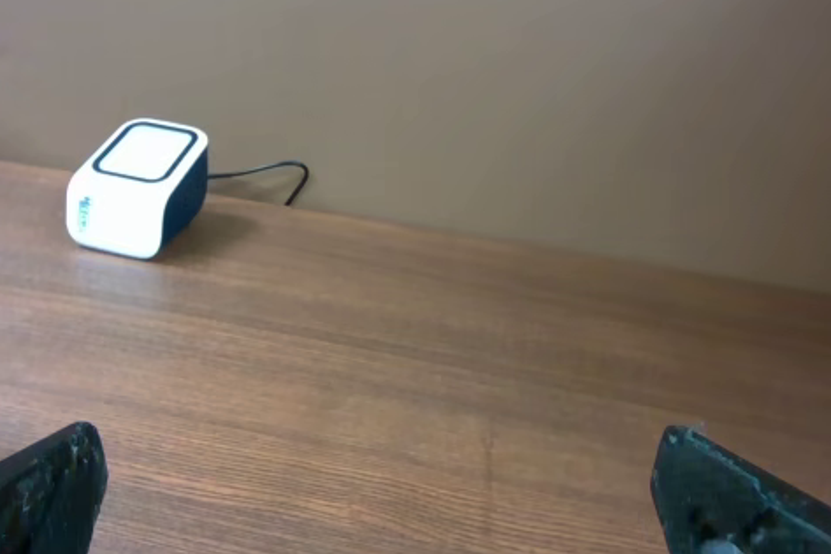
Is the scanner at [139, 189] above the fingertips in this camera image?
yes
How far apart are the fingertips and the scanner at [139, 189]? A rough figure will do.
44 cm
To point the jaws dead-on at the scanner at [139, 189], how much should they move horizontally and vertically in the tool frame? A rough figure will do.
20 cm to the left / 9 cm down
